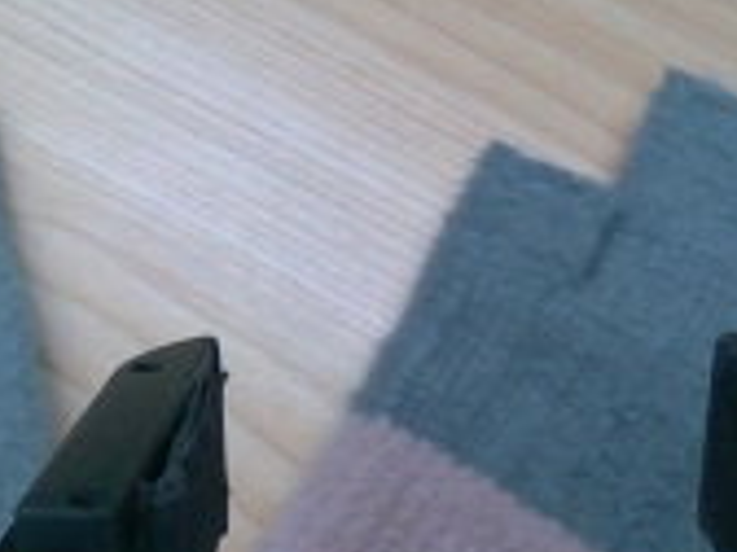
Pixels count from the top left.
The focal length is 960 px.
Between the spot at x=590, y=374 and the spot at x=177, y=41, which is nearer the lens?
the spot at x=590, y=374
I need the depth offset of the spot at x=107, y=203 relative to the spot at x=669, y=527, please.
2.9 centimeters
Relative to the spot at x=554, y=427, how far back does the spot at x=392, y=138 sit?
2.9 centimeters
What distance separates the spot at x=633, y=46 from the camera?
21.9 centimeters
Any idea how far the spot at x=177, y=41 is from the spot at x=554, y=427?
11.9 centimeters
